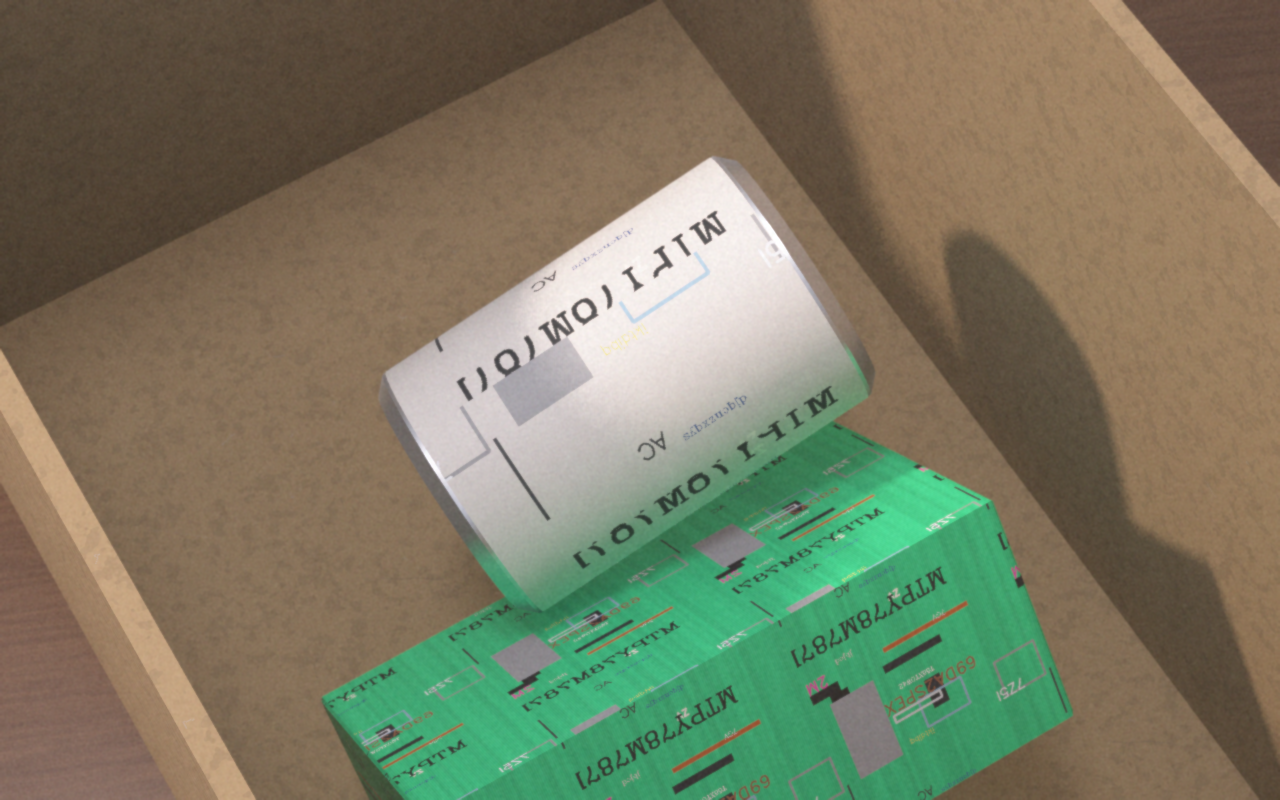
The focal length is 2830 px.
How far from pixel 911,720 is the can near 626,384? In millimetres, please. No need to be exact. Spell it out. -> one hundred nine millimetres
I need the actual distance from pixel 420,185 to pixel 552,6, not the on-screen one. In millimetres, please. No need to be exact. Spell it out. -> sixty-nine millimetres
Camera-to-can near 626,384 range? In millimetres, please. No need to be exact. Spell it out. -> six hundred ninety-five millimetres
